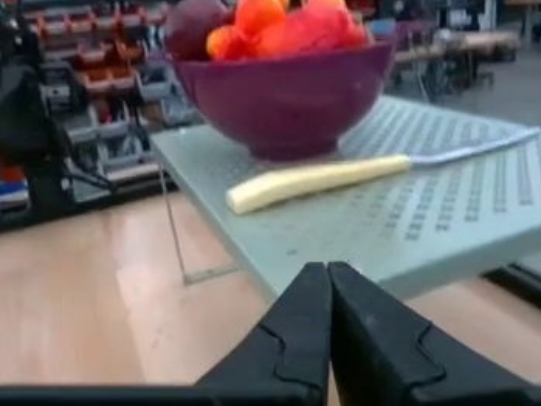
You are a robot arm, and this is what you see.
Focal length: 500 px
1. What is the Euclidean distance between the dark red bowl @ (286, 92) and the spot at pixel (155, 37), in centimeters?
Around 211.8 centimeters.
2. how much farther is the spot at pixel (113, 70) compared to the dark red bowl @ (286, 92)
[centimeters]
Around 195.8 centimeters.
3. What's the z-distance of the yellow-handled knife @ (320, 177) from the camera, in centimeters?
Around 26.7 centimeters.
4. What distance separates the spot at pixel (241, 307) from the yellow-handled knife @ (320, 177), in centimeters?
Around 22.0 centimeters.
5. Please determine how far apart the spot at pixel (244, 76) and the spot at pixel (352, 213) are. [centimeters]
Around 10.0 centimeters.
6. Say whether the spot at pixel (275, 78) is located less than 10 centimeters from the camera that shot this. True or false?
False.
7. Range to the spot at pixel (241, 307), in centimeters?
Around 45.2 centimeters.
